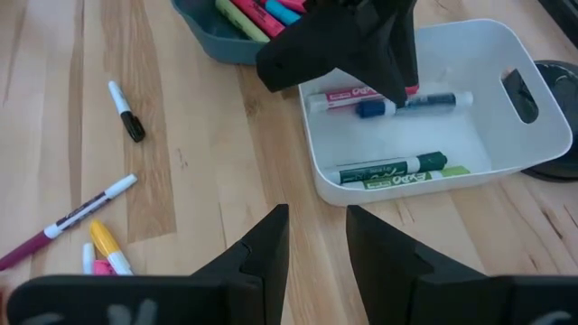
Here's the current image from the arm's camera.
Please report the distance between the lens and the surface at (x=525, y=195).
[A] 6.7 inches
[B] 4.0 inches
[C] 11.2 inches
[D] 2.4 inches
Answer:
[C] 11.2 inches
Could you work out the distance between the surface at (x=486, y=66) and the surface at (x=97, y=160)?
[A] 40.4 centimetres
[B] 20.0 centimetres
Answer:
[A] 40.4 centimetres
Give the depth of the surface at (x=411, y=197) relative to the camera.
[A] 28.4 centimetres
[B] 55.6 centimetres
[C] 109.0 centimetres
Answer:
[A] 28.4 centimetres
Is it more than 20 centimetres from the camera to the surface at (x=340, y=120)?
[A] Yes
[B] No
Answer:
[A] Yes
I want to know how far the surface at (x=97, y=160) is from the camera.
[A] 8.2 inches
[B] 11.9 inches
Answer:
[B] 11.9 inches
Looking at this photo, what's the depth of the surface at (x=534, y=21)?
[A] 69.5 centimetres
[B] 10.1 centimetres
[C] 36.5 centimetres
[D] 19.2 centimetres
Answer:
[C] 36.5 centimetres
